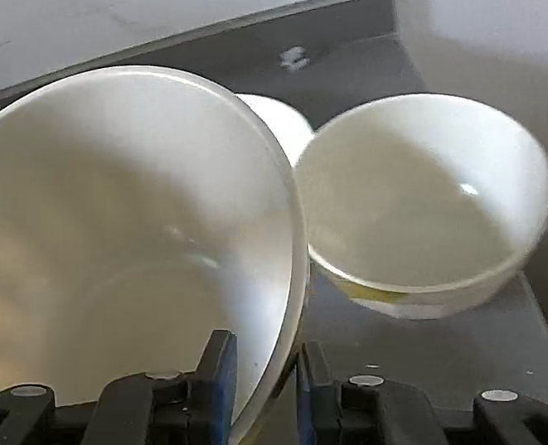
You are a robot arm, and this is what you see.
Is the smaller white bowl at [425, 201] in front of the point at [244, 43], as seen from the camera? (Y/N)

Y

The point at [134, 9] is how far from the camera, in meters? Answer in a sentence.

Measured from the camera, the point at [134, 9] is 0.540 m away.

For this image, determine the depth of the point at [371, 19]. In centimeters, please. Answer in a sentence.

The point at [371, 19] has a depth from the camera of 56.1 cm.

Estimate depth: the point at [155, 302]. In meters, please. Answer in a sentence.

Seen from the camera, the point at [155, 302] lies at a depth of 0.206 m.

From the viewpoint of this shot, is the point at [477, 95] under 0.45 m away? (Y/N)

N

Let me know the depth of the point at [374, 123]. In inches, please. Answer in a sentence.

The distance between the lens and the point at [374, 123] is 15.6 in.

